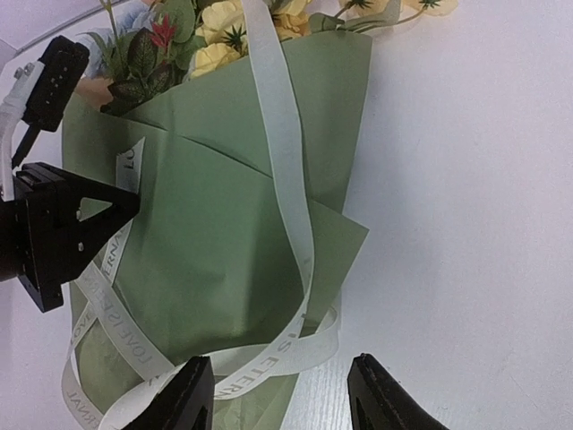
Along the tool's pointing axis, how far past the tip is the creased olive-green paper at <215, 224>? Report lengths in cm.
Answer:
9.4
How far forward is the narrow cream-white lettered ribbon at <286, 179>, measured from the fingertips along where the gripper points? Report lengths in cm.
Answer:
10.5
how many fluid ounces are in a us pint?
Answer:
there are 16 us fluid ounces in a us pint.
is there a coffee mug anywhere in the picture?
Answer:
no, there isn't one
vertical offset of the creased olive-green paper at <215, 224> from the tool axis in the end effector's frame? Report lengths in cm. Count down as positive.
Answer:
-0.5
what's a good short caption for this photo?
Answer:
robot grippers around a wrapped bouquet
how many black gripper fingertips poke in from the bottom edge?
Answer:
two
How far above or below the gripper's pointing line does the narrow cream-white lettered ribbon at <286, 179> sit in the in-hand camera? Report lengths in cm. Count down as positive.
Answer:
-2.8
